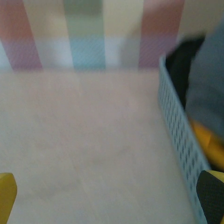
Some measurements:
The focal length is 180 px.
### To get my fingers lined up with the orange-yellow shirt at (218,149), which way and how far do I move sideways (mm)? Format: JSON Positive means right.
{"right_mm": 117}

### To get my fingers lined up with the basket at (179,133), which way and how far do I move sideways (mm)? Format: JSON Positive means right.
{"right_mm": 105}

### How far to go forward till I'm level with the basket at (179,133) (mm)? Format: JSON
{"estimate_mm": 150}

